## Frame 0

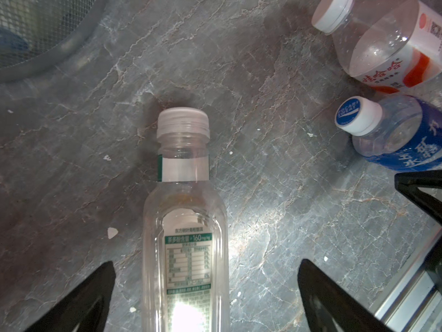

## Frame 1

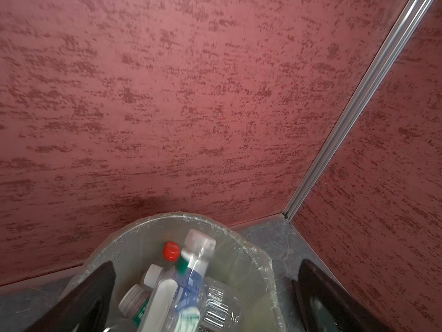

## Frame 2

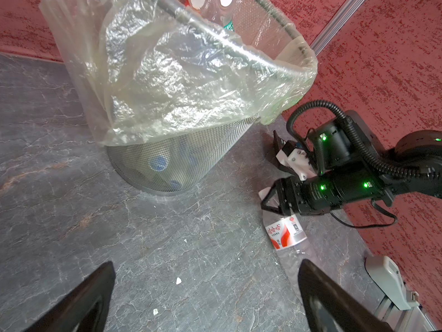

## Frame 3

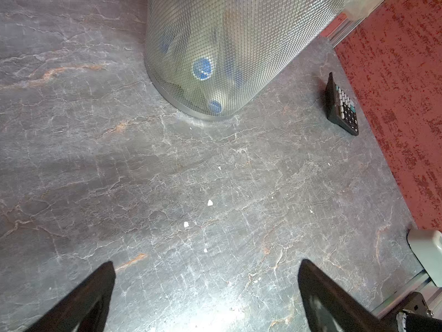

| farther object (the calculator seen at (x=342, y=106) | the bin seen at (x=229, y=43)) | the calculator |
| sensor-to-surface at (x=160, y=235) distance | 24.0 centimeters |
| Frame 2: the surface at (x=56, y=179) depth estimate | 27.4 centimeters |
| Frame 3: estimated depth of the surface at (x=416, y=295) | 43.1 centimeters |
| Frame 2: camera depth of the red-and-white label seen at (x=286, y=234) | 40.1 centimeters |
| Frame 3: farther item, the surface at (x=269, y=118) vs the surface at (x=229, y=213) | the surface at (x=269, y=118) |
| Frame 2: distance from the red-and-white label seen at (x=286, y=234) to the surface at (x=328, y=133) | 21.2 centimeters |
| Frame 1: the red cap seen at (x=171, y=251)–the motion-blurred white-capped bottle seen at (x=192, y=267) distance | 4.7 centimeters |
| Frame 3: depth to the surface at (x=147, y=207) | 24.3 centimeters |
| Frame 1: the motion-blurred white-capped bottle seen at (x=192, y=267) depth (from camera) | 30.8 centimeters |
